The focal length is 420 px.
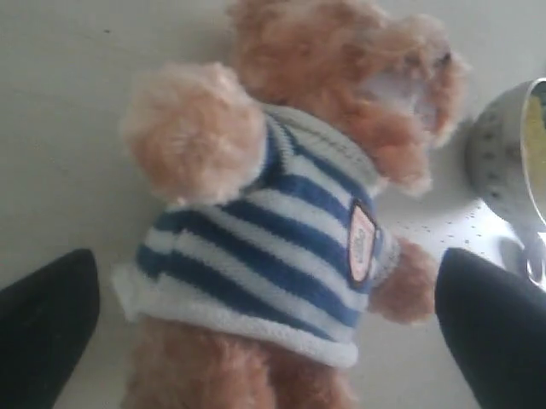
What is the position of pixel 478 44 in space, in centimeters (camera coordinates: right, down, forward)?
(21.9, -15.0, 45.0)

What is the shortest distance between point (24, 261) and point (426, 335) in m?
0.302

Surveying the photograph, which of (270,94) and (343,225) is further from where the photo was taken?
(270,94)

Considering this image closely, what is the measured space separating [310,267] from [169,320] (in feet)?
0.187

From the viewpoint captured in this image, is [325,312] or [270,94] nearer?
[325,312]

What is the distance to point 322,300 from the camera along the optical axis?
170 mm

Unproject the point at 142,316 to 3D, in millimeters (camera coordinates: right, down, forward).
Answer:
(-50, 51, 163)

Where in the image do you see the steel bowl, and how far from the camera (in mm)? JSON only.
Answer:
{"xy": [503, 153], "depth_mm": 353}

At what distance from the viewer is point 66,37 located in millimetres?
212

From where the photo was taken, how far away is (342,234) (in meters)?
0.181

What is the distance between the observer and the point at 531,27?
1.740 feet

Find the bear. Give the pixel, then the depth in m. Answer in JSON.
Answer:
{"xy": [281, 231], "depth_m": 0.162}

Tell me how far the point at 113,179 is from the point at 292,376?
13.0 cm

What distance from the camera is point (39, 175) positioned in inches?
7.84

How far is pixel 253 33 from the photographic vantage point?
0.215 meters

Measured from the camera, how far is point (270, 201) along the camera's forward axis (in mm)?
161

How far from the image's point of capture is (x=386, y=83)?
0.195 meters

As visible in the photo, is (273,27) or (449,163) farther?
(449,163)

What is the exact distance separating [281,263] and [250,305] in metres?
0.019
